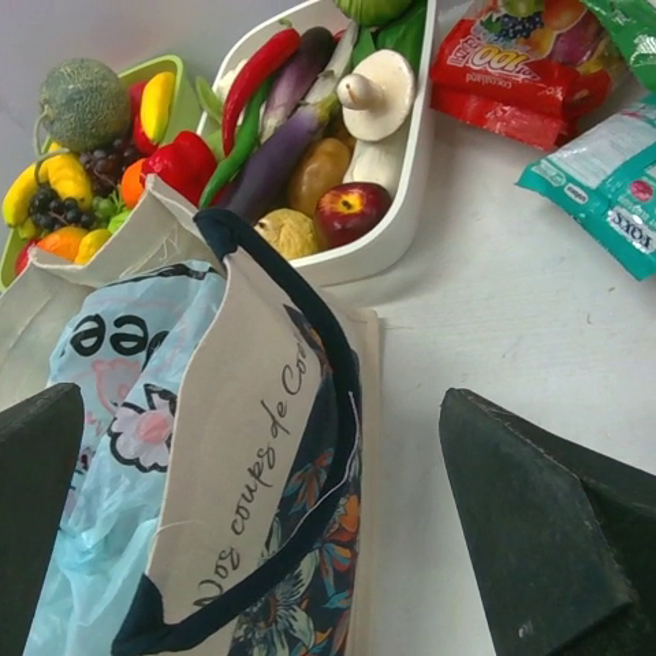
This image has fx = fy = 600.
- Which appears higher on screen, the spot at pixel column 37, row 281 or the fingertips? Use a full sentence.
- The spot at pixel column 37, row 281 is higher in the picture.
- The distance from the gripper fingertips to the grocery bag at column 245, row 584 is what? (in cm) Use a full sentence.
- From the end effector fingertips to the grocery bag at column 245, row 584 it is 17.2 centimetres.
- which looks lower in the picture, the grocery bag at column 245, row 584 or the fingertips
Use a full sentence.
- In the picture, the grocery bag at column 245, row 584 appears lower than the fingertips.
